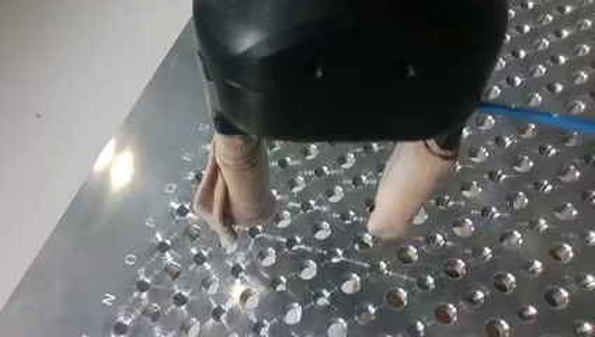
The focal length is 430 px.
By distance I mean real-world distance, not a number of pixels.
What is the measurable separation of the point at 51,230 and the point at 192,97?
0.337 feet

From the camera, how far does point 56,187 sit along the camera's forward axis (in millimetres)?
231

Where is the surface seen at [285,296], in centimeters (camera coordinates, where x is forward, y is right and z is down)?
(18.5, -0.7, 5.0)

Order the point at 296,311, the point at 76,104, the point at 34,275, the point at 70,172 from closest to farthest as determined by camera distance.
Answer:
the point at 296,311 < the point at 34,275 < the point at 70,172 < the point at 76,104

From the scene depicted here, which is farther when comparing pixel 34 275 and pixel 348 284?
pixel 34 275

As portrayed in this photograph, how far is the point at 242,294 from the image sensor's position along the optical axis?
0.188 metres

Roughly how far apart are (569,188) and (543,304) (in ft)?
0.184

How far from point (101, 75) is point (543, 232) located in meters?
0.262

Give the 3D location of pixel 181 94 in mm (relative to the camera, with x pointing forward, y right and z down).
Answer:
(251, -71, -51)

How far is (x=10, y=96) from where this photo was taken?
0.273 meters

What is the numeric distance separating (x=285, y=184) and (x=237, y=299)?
0.196 feet

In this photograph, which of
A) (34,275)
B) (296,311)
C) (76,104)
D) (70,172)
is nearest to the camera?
(296,311)

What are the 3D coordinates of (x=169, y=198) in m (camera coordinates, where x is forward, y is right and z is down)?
(0.217, -0.068, 0.009)

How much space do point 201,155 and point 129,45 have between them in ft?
0.362

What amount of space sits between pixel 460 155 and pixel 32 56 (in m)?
0.282

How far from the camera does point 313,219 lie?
201mm

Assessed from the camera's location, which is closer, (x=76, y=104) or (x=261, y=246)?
(x=261, y=246)

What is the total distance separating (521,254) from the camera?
0.595 ft

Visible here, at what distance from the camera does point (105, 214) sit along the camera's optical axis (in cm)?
21.7

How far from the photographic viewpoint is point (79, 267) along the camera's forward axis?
0.204 m

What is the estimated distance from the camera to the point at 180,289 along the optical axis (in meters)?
0.192

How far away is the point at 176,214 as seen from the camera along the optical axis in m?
0.212
